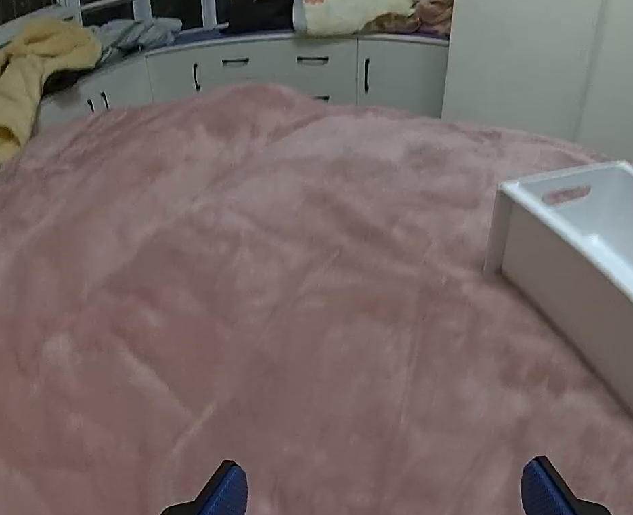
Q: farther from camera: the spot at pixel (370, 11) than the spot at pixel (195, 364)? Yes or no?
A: Yes.
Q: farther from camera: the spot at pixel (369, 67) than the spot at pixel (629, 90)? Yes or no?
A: Yes.
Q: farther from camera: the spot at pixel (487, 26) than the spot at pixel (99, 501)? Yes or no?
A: Yes.
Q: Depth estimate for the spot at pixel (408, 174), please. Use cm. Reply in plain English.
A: About 50 centimetres.
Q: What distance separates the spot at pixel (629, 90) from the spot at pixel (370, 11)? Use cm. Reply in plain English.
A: Looks like 88 centimetres.
